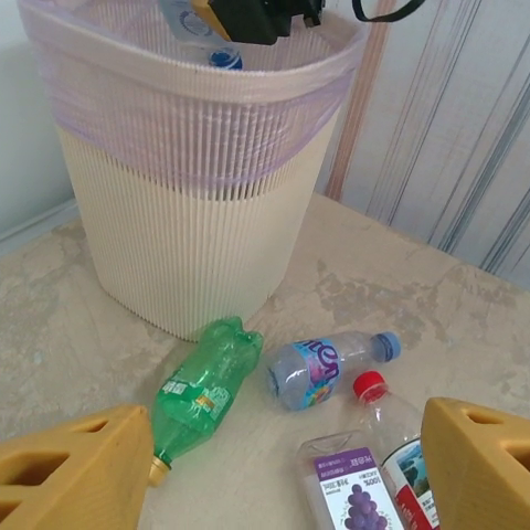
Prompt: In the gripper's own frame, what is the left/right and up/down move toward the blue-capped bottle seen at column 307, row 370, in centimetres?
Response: right 2.3 centimetres, down 18.9 centimetres

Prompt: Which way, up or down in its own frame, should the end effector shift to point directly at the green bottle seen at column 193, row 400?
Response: down

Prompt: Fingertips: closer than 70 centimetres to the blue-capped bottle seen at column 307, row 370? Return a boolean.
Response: true

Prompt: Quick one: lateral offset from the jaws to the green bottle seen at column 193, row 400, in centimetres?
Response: left 7.5 centimetres

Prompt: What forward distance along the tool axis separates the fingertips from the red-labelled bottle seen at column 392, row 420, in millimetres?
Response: about 245 millimetres

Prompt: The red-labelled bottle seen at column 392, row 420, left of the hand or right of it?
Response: right

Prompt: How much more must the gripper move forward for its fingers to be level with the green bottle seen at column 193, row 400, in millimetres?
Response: about 205 millimetres

